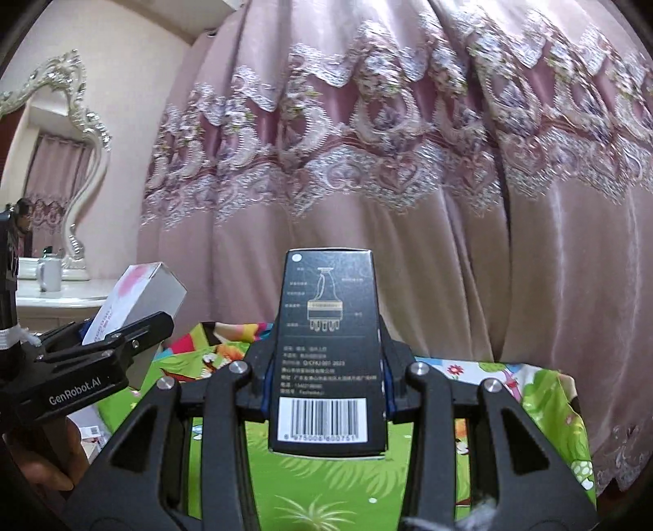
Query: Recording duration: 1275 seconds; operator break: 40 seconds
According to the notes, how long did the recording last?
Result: 1275 seconds
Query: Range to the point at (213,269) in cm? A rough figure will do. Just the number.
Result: 79
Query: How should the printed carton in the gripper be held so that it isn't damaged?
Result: Grip its sides gently without crushing it.
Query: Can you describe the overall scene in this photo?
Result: A black gripper holds a dark printed box above a bright green patterned cloth in a room. Behind it hang pinkish-mauve curtains with ornate lace trim. On the left, a mirror with a decorative frame stands by a white surface, and part of a person's hand is visible below.
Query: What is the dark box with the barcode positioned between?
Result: It is between the black jaws of the gripper.
